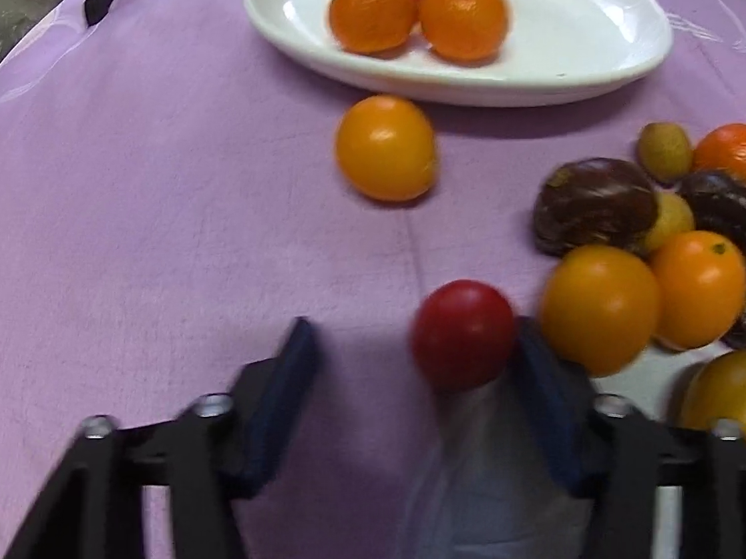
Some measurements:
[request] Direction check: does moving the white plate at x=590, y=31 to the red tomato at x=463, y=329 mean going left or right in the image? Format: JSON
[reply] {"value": "left"}
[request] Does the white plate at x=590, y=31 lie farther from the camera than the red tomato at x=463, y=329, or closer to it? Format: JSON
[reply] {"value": "farther"}
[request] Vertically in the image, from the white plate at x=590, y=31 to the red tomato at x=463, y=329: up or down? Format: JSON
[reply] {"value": "down"}
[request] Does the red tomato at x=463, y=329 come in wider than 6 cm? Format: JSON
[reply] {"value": false}
